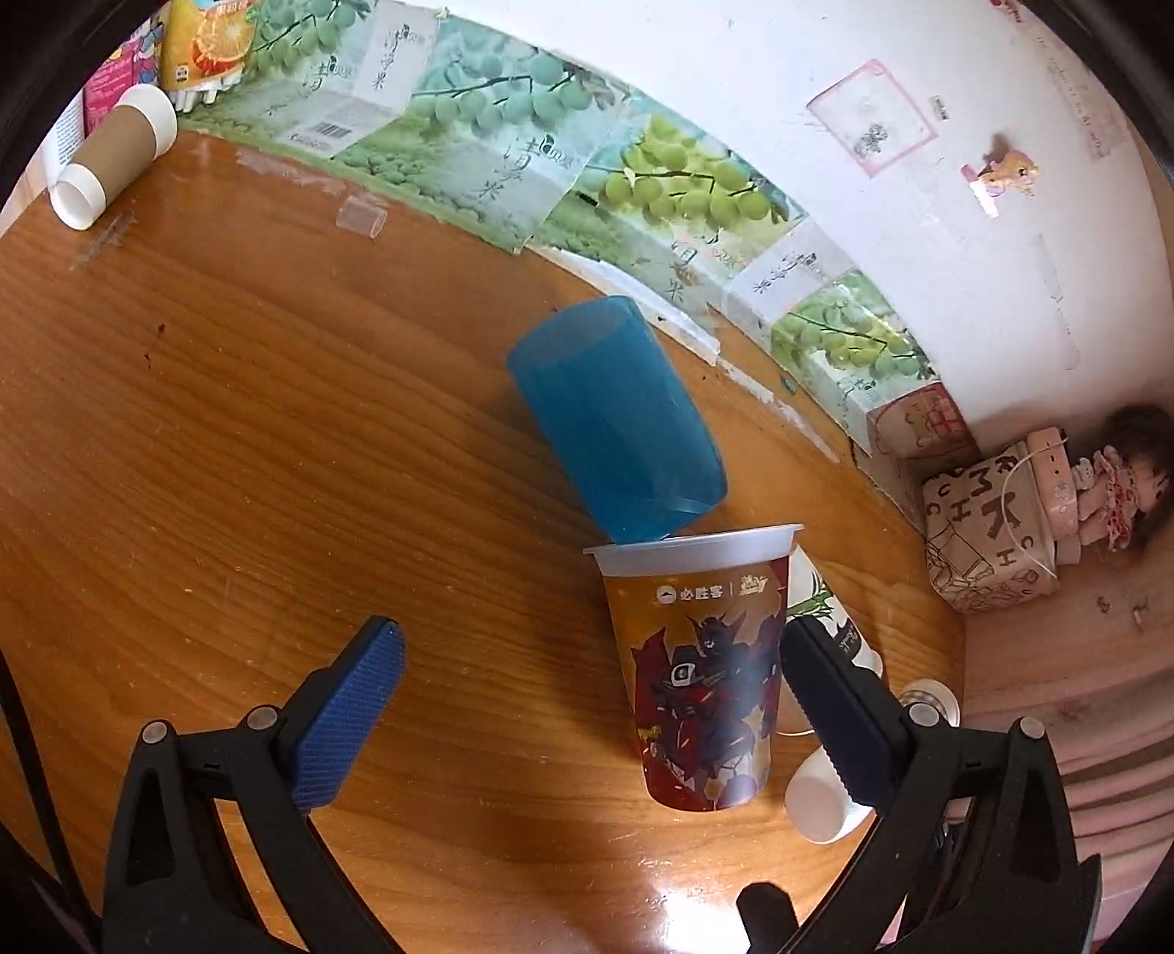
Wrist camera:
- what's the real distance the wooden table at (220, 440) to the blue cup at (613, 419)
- 165 mm
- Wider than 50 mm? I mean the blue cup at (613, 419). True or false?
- True
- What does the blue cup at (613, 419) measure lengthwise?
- 101 mm
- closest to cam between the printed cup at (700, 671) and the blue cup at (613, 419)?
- The printed cup
